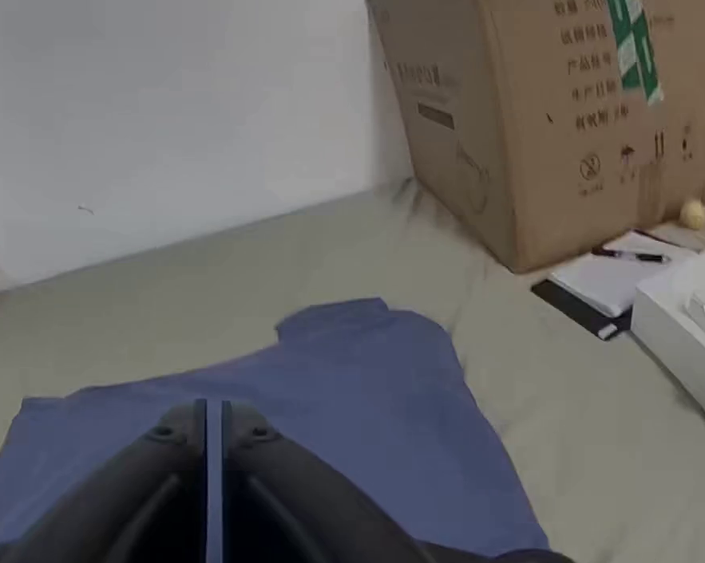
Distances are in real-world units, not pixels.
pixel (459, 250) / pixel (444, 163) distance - 0.222 m
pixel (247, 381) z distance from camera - 0.602 m
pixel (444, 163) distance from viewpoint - 0.943 m
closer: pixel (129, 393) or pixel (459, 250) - Pixel (129, 393)
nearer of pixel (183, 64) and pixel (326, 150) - Pixel (183, 64)
